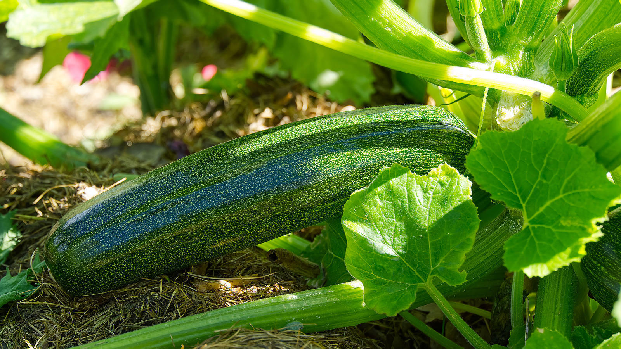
Query: Planning a pinch grasp: is the zucchini at 244,192 narrower than the 2 inches finger gap?
Result: no
Query: Determine the physical width of the plant stalk at 556,301. [inches] Tell me briefly.
Result: 1.0 inches wide.
Query: What distance is the green leaf at 408,233 from the camera at (inches)? Tell me briefly.
Result: Close to 15.8 inches.
Query: How wide should I open the fingers to get around the green leaf at 408,233 (inches)? Tell me briefly.
Result: Roughly 3.4 inches.
Query: Compared to 2.7 inches, is the thick green stem at 325,300 wider?
Result: no
Query: Give me the longest visible dimension of the zucchini at 244,192. [inches] Tell me briefly.
Result: It's 12.3 inches long.
